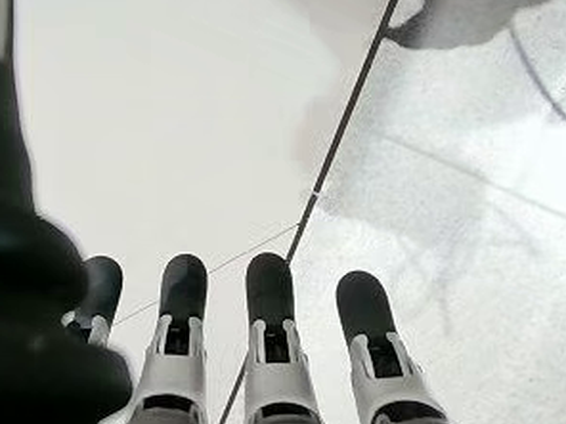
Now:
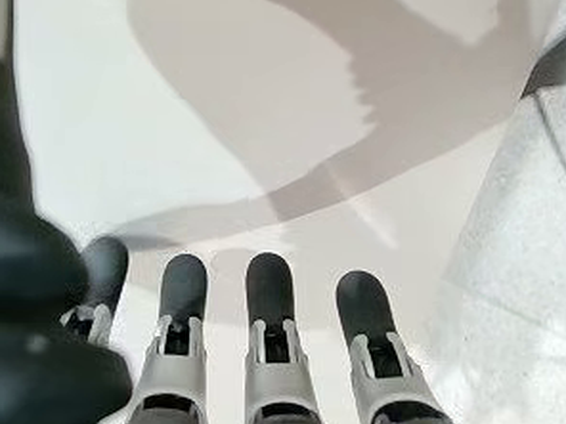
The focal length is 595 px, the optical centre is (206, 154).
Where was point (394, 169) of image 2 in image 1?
out of view
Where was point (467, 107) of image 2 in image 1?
out of view
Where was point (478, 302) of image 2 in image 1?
[383, 142]
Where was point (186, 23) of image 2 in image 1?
out of view
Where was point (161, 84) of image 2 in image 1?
out of view
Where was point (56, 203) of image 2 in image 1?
out of view
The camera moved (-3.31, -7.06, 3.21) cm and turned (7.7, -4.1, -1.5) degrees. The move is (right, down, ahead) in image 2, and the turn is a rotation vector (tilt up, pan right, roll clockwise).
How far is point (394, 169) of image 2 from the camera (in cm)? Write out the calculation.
Match in image 1: out of view, so can't triangulate
Depth by eye ≈ 34.9 cm
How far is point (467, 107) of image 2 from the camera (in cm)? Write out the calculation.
Match in image 1: out of view, so can't triangulate
Depth by eye ≈ 41.2 cm
